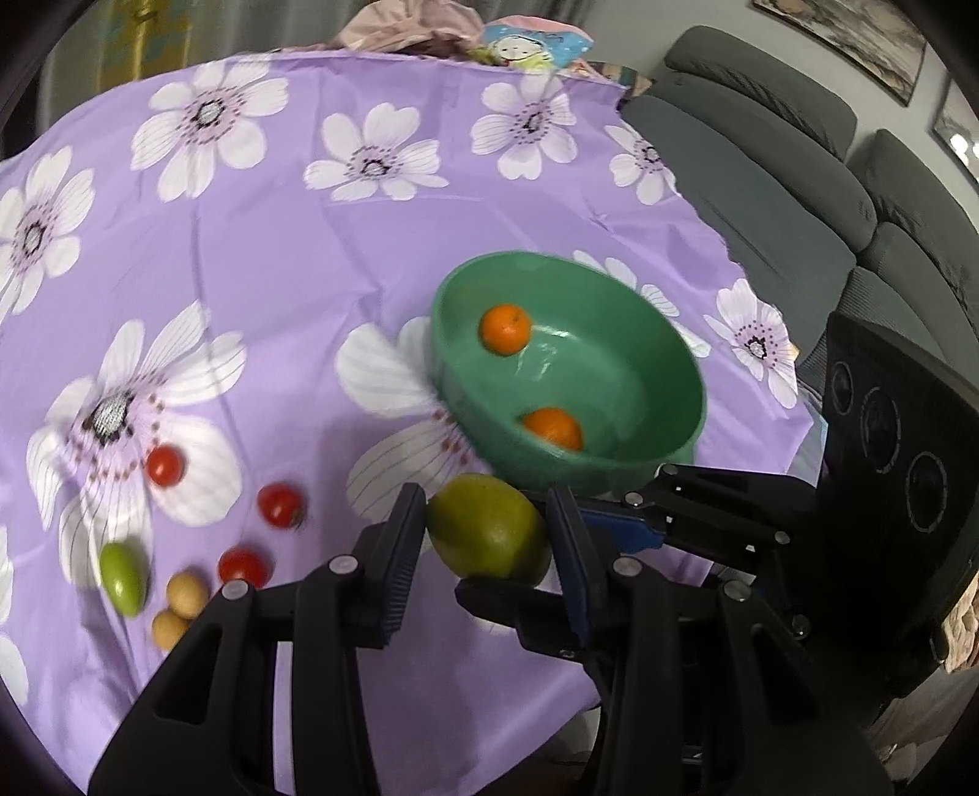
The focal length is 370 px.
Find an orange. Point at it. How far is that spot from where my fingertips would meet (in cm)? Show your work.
Where the fingertips would meet: at (489, 498), depth ≈ 13.1 cm
Orange: at (505, 324), depth ≈ 29.3 cm
Ahead = object depth − fingertip depth = 29.3 − 13.1 = 16.2 cm
Right of the fingertips ≈ 1.2 cm
Down from the fingertips ≈ -9.5 cm
Total distance = √(ahead² + right² + down²) = √(16.2² + 1.2² + (-9.5)²) = 18.8 cm
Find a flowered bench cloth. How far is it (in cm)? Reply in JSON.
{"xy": [229, 247], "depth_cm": 30.6}
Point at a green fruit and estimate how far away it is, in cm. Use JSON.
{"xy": [484, 529], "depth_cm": 11.0}
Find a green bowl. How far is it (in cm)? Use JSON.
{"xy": [603, 357], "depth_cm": 32.6}
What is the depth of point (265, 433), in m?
0.214
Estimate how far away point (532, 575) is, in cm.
11.1
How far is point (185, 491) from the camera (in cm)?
17.4
